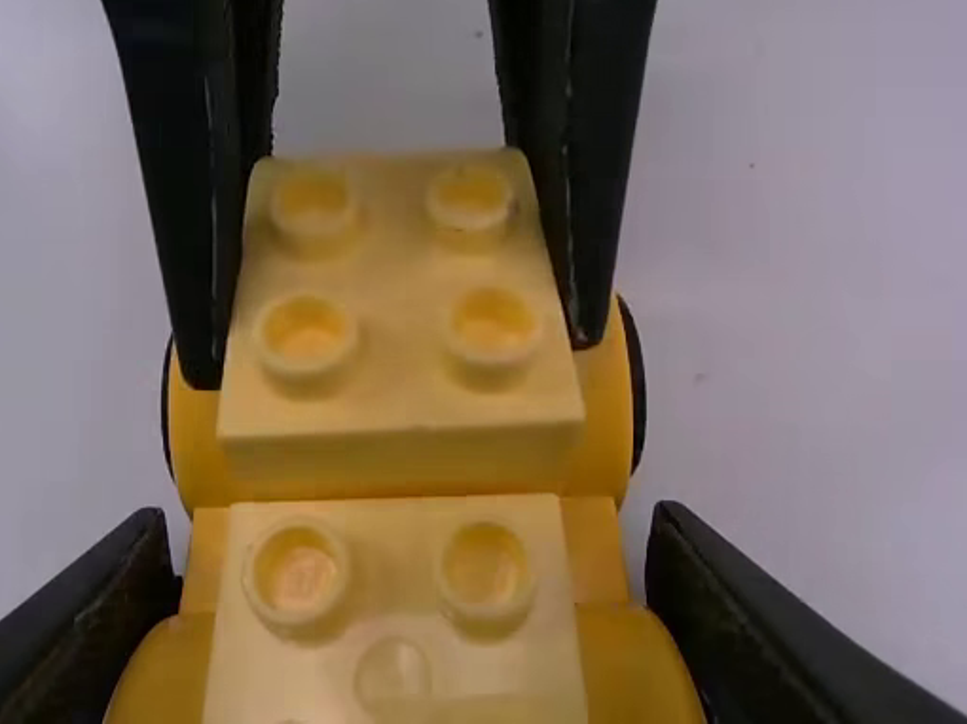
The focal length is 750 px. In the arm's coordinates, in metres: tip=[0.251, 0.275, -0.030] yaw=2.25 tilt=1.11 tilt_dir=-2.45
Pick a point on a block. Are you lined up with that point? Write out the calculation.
Block: pixel (387, 611)
Where the gripper would land if lowered vertically: (413, 550)
Gap right in the image: about -0.001 m
Gap up in the image: about -0.014 m
Image right, in the arm's axes = (cos(yaw), sin(yaw)) = (cos(2.25), sin(2.25)) = (-0.628, 0.778)
Image up, in the arm's axes = (-sin(yaw), cos(yaw)) = (-0.778, -0.628)
Move = gap right * image right + gap up * image up = -0.001 * (-0.628, 0.778) + (-0.014) * (-0.778, -0.628) = (0.012, 0.008) m
New position = tip + move = (0.251, 0.275) + (0.012, 0.008) = (0.263, 0.283) m
Length of the move = sqrt(0.012^2 + 0.008^2) = 0.014 m
Lined up (within 0.02 m)? 0.014 < 0.02, so yes
